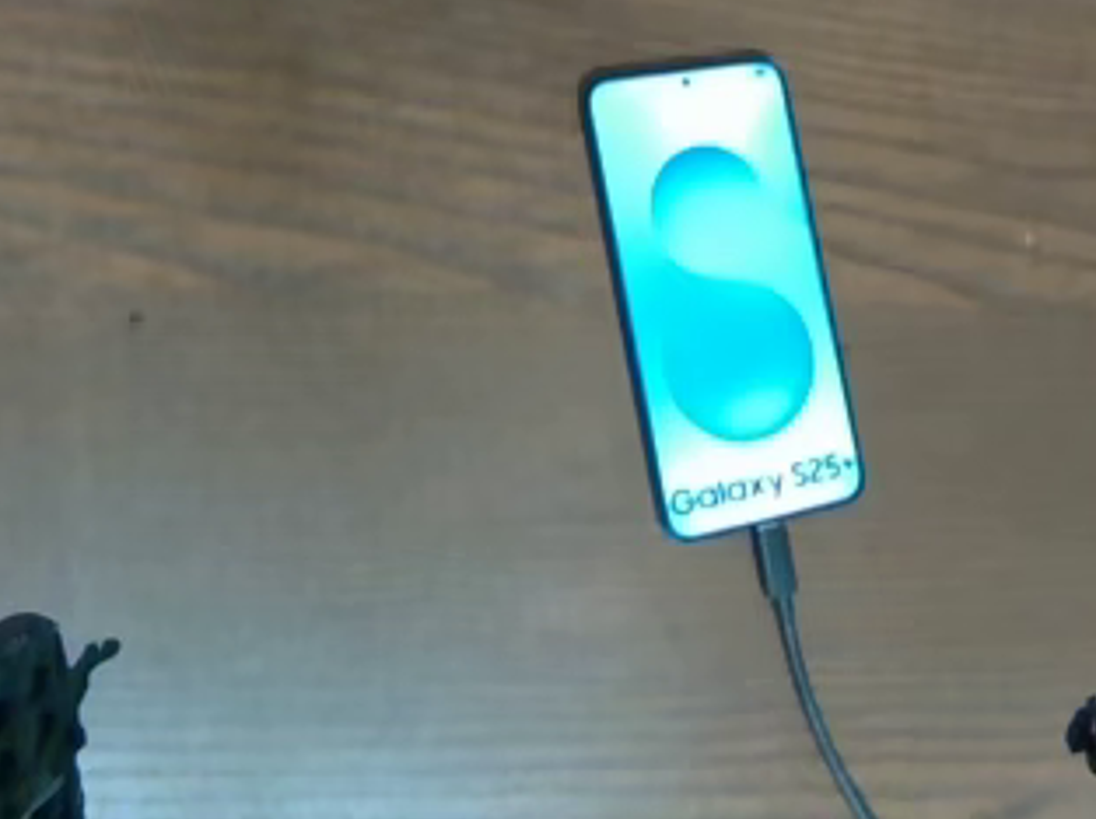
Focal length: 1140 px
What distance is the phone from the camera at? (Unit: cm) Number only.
39.1

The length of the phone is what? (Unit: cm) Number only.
15.8

